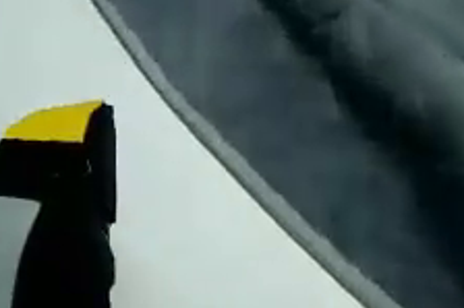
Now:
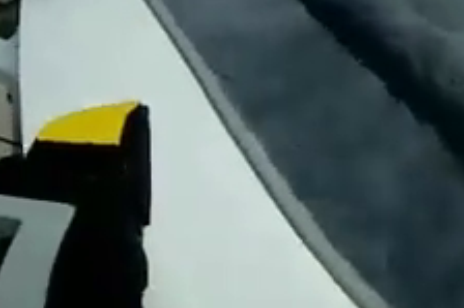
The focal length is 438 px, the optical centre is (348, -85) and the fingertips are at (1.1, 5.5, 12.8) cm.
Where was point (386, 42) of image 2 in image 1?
out of view
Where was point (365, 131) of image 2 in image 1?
[235, 40]
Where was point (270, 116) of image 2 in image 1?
[159, 33]
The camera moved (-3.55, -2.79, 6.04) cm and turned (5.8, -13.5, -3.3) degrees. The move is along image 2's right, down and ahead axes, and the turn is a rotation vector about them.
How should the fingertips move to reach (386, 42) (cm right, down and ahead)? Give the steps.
Match in image 1: out of view, so can't triangulate
Depth ≈ 23.4 cm
Right of the camera ≈ 2.1 cm
Down from the camera ≈ 7.0 cm
Offset = (right, down, depth) - fingertips = (2.1, 7.0, 23.4) - (1.1, 5.5, 12.8) = (1.0, 1.5, 10.6) cm
Between the fingers? no
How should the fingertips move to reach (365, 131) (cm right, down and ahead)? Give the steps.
Match in image 1: (235, 40)
Lens distortion: too large to triangulate
Depth ≈ 18.4 cm
Right of the camera ≈ 0.8 cm
Down from the camera ≈ 10.0 cm
Offset = (right, down, depth) - fingertips = (0.8, 10.0, 18.4) - (1.1, 5.5, 12.8) = (-0.3, 4.5, 5.6) cm
Between the fingers? no
